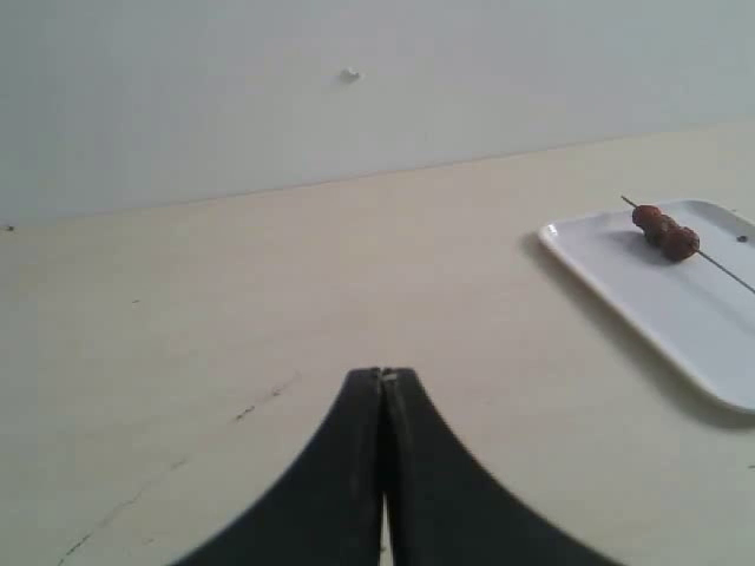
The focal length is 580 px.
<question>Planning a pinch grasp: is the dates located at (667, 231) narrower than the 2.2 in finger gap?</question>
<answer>yes</answer>
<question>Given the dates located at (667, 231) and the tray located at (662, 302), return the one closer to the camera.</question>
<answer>the tray</answer>
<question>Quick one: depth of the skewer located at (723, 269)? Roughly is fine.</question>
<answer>about 47 cm</answer>
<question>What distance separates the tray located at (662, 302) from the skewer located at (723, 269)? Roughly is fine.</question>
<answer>about 7 cm</answer>
